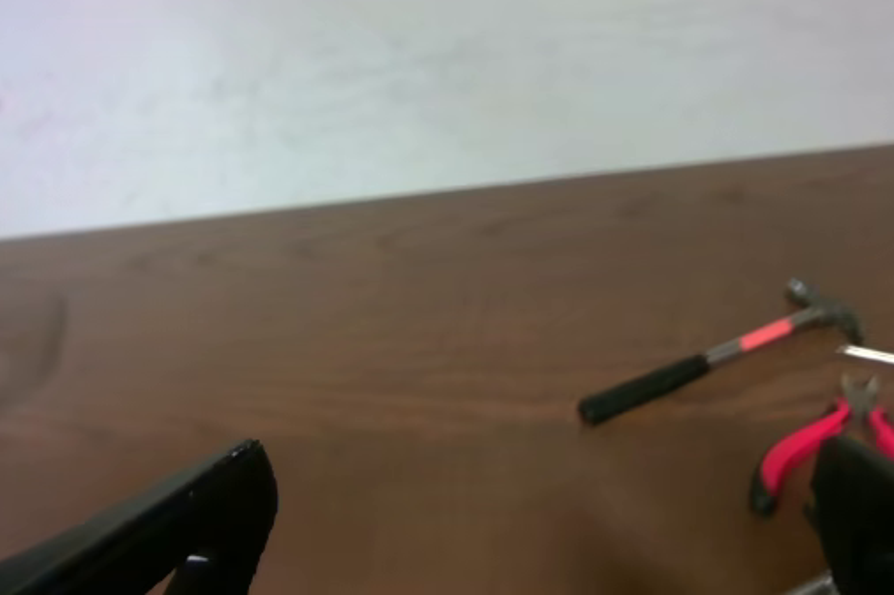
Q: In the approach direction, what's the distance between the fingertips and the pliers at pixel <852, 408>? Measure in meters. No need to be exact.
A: 0.17 meters
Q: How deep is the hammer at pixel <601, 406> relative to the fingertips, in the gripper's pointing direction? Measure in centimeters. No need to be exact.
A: 19 centimeters
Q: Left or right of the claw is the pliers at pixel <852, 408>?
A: right
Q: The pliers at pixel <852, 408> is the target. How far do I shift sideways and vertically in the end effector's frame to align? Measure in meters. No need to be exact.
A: right 0.16 meters, then down 0.11 meters
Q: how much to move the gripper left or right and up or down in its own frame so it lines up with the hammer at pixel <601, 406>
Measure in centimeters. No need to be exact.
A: right 4 centimeters, then down 13 centimeters
